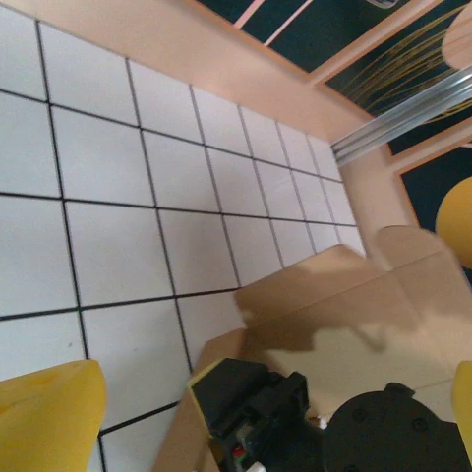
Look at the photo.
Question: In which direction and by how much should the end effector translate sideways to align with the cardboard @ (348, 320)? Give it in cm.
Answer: right by 6.7 cm

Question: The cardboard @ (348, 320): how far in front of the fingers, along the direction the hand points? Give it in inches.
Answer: 8.4 in

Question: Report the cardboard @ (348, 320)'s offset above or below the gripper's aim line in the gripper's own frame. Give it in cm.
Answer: down by 15.1 cm

